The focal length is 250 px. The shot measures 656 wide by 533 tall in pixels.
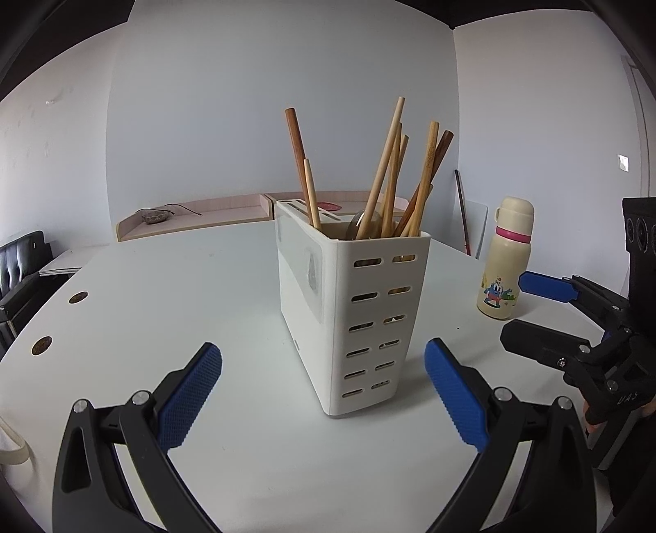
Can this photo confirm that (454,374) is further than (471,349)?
No

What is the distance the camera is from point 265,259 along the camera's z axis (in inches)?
25.42

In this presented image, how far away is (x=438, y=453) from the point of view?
18.1cm

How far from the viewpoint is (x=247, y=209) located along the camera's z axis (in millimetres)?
1456

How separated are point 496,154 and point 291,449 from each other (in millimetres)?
2160

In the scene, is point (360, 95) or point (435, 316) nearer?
point (435, 316)

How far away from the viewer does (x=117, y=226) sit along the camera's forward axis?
950mm

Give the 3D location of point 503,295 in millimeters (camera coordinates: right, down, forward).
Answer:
(307, 39, 352)

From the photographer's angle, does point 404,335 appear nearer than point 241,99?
Yes

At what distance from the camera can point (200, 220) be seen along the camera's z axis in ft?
3.930

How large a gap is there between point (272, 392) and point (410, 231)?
226 millimetres

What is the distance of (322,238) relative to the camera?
0.159 metres

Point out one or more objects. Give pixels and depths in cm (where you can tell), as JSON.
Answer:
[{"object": "metal spoon bowl", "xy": [355, 222]}, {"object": "cream slotted utensil holder", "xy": [353, 312], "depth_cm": 16.8}, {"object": "white table", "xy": [164, 295], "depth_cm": 44.9}, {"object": "pink band", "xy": [513, 235]}]

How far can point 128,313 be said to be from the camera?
37.8 cm

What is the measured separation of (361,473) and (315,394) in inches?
4.32

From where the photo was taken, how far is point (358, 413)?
0.238 meters

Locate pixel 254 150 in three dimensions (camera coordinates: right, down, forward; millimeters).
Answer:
(-432, -756, 1396)

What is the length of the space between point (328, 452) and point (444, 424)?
12.6 cm
